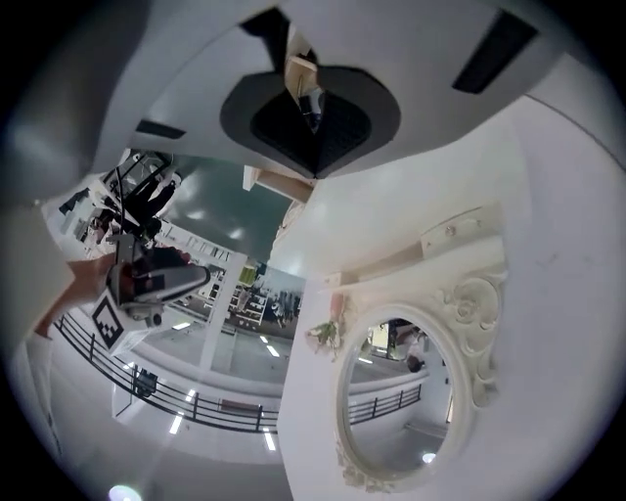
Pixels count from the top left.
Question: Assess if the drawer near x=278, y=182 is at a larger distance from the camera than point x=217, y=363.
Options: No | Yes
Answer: No

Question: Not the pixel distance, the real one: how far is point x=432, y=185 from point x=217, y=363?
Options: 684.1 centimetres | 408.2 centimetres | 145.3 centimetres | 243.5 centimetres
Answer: 408.2 centimetres

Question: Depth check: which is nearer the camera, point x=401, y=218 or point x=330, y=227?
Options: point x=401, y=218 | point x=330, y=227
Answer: point x=401, y=218

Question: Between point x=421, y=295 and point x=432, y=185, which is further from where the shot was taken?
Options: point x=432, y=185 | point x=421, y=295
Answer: point x=421, y=295

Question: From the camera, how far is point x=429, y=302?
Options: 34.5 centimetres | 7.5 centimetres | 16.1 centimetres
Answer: 34.5 centimetres

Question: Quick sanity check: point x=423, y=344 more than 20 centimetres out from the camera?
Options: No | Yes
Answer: Yes

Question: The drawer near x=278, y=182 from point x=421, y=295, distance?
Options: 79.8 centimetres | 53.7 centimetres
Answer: 53.7 centimetres

